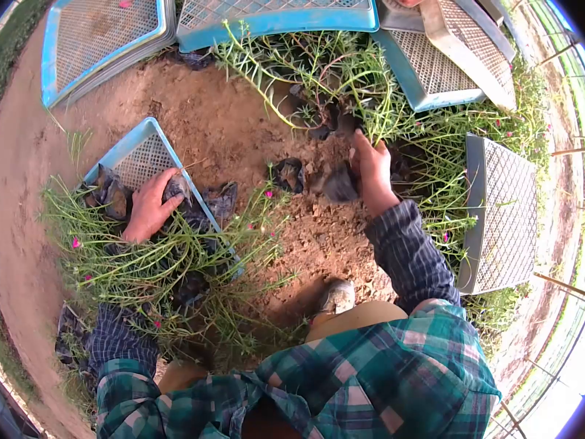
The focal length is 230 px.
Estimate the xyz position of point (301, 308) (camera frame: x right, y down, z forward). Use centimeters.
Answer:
(2.6, 24.0, 57.4)

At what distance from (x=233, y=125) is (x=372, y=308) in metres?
0.466

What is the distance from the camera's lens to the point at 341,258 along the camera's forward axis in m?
0.571

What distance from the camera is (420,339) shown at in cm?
16.9

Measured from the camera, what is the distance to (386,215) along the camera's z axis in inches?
13.37

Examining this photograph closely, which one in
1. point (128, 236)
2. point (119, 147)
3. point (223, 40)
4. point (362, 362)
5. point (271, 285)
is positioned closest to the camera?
point (362, 362)

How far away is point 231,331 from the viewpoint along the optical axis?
420 millimetres

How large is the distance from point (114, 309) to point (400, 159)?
0.673 metres

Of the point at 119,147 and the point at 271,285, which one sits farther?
the point at 271,285

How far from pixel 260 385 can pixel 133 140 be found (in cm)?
53.7

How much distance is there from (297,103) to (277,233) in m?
0.305

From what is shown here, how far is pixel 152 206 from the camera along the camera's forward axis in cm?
36.0

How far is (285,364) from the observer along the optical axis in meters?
0.228

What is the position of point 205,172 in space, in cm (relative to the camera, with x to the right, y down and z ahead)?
(-20.1, -10.9, 48.8)

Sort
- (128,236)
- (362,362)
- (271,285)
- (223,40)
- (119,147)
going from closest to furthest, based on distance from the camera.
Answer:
(362,362) < (223,40) < (128,236) < (119,147) < (271,285)

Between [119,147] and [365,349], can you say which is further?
[119,147]

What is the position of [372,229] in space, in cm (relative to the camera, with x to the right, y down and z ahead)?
(13.7, 1.6, 36.8)

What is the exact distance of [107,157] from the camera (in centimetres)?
37.2

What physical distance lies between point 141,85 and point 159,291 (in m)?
0.514

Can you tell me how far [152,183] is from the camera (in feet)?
1.249

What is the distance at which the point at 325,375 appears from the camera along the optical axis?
18.4cm

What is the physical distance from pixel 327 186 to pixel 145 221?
1.141ft
